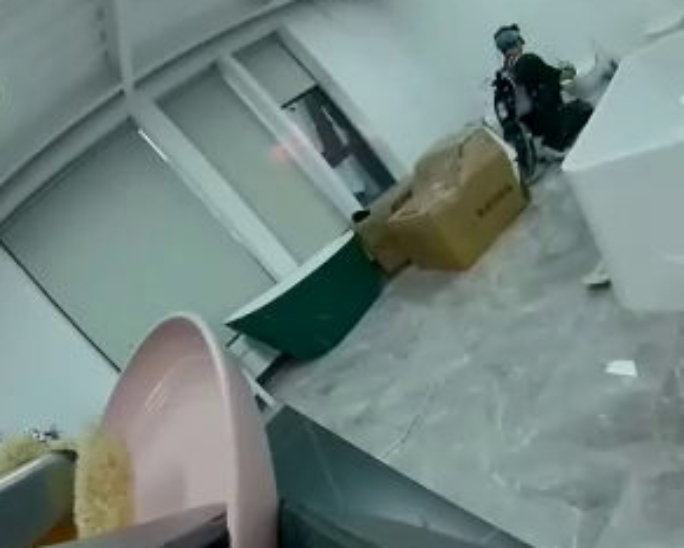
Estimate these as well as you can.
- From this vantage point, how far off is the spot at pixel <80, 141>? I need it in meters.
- 2.45 m
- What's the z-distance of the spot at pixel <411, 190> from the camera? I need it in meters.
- 2.81 m
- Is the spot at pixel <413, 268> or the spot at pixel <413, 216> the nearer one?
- The spot at pixel <413, 216>
